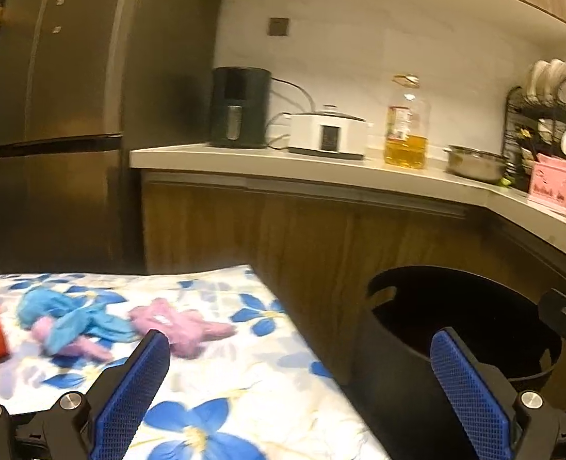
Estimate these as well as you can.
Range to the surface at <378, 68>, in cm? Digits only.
117.7

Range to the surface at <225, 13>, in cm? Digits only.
119.6

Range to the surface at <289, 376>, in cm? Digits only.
29.2

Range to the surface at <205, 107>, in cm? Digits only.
128.8

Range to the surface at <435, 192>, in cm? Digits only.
72.9

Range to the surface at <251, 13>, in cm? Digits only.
118.4

